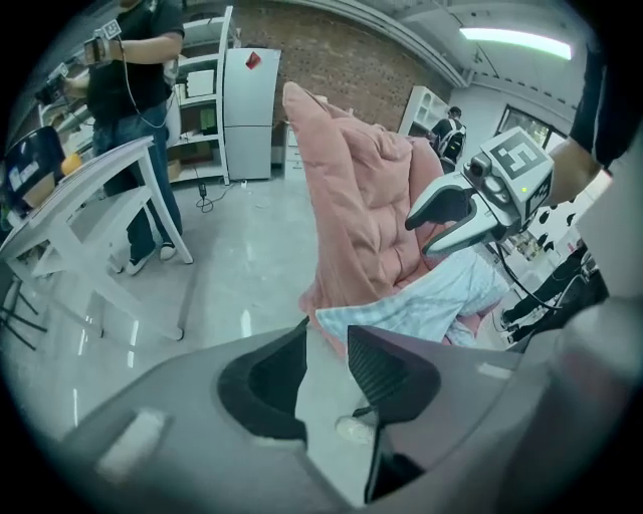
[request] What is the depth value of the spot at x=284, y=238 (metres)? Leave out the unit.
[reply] 1.164
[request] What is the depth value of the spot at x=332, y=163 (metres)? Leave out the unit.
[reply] 0.181
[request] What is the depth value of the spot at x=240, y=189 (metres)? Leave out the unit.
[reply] 1.552
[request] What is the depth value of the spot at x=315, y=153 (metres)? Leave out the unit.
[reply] 0.176
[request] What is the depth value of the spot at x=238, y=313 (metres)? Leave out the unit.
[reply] 0.716
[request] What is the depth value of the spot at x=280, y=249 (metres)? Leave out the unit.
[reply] 1.077
